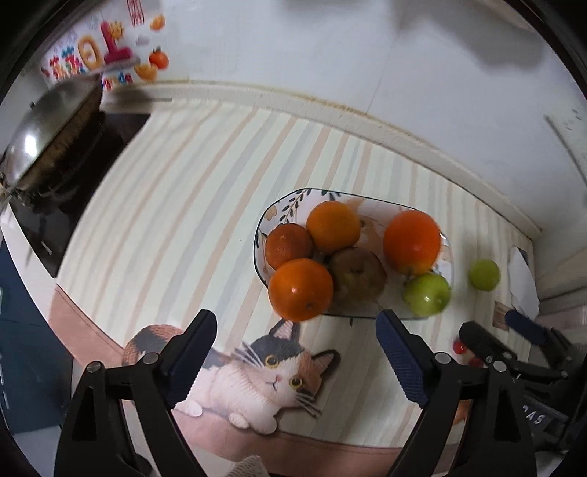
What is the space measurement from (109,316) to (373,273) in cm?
35.8

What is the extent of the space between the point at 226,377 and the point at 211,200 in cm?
23.6

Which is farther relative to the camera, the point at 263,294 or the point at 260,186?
the point at 260,186

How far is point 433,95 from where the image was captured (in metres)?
0.232

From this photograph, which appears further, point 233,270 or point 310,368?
point 233,270

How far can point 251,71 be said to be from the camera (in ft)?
0.987

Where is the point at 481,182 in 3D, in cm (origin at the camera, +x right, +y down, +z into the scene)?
(36.8, -13.0, 31.6)

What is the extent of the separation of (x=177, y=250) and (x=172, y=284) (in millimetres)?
48

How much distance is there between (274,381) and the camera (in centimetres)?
23.2

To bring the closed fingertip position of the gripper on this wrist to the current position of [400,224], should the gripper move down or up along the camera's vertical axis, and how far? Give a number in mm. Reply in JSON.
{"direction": "up", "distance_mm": 63}

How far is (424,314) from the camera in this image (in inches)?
8.96

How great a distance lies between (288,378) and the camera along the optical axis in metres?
0.235

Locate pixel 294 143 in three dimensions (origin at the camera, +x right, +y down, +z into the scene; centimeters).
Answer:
(-0.2, -17.3, 34.3)

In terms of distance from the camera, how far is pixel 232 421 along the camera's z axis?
20.9 cm

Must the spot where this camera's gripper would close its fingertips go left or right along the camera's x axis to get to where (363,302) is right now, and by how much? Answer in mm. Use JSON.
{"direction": "right", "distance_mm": 71}

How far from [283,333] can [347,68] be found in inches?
15.05

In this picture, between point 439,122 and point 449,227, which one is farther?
point 449,227

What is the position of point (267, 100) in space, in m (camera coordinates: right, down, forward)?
(-0.051, -0.272, 0.348)

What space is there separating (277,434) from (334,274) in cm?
21.4

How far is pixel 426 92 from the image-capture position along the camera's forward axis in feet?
0.766

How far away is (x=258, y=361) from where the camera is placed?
0.239 meters

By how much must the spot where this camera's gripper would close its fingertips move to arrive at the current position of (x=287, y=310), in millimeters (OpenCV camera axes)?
(-7, 19, 63)

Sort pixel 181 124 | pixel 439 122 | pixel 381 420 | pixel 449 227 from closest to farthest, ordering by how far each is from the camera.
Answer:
1. pixel 381 420
2. pixel 439 122
3. pixel 449 227
4. pixel 181 124

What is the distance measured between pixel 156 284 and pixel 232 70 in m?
0.383

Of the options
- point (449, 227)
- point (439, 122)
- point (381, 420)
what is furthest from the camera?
point (449, 227)

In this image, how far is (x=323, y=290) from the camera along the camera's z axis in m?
0.199

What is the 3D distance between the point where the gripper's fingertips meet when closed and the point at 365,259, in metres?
0.120
